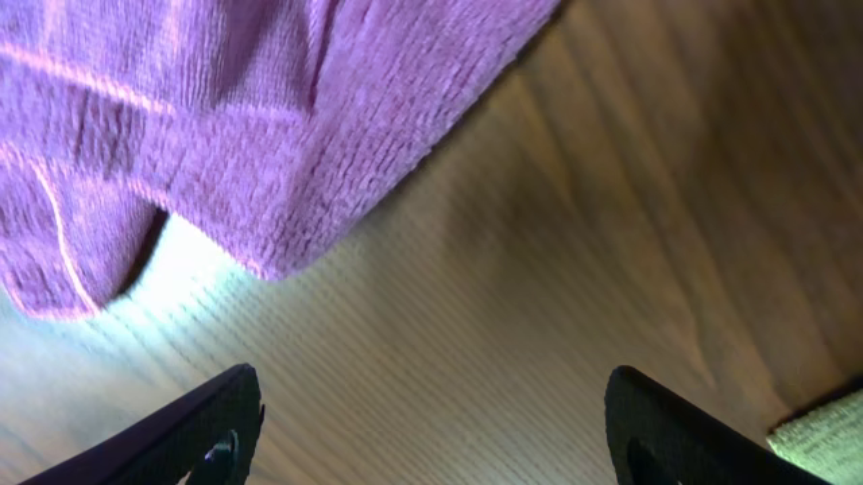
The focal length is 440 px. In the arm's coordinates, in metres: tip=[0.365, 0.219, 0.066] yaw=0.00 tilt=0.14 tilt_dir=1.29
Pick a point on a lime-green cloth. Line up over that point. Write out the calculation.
Lime-green cloth: pixel (816, 442)
Going straight down, the gripper lands at: (420, 270)
Offset right in the image ~ 0.162 m
Offset up in the image ~ -0.069 m
Image right, in the arm's axes = (cos(yaw), sin(yaw)) = (cos(0.00), sin(0.00)) = (1.000, 0.000)
Image up, in the arm's axes = (-sin(yaw), cos(yaw)) = (0.000, 1.000)
Move = offset right * image right + offset up * image up = 0.162 * (1.000, 0.000) + (-0.069) * (0.000, 1.000) = (0.162, -0.069) m
Goal = tip + move = (0.365, 0.219) + (0.162, -0.069) = (0.527, 0.150) m
Length of the move = sqrt(0.162**2 + (-0.069)**2) = 0.176 m
Lined up before the move (within 0.02 m)? 0.176 >= 0.02, so no
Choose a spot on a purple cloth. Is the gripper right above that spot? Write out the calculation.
Purple cloth: pixel (244, 113)
Going straight down, the gripper lands at: (420, 270)
Offset right in the image ~ -0.054 m
Offset up in the image ~ 0.059 m
Image right, in the arm's axes = (cos(yaw), sin(yaw)) = (cos(0.00), sin(0.00)) = (1.000, 0.000)
Image up, in the arm's axes = (-sin(yaw), cos(yaw)) = (0.000, 1.000)
Move = offset right * image right + offset up * image up = -0.054 * (1.000, 0.000) + 0.059 * (0.000, 1.000) = (-0.054, 0.059) m
Goal = tip + move = (0.365, 0.219) + (-0.054, 0.059) = (0.311, 0.278) m
Length of the move = sqrt((-0.054)**2 + 0.059**2) = 0.080 m
Lined up (within 0.02 m)? 0.080 >= 0.02, so no
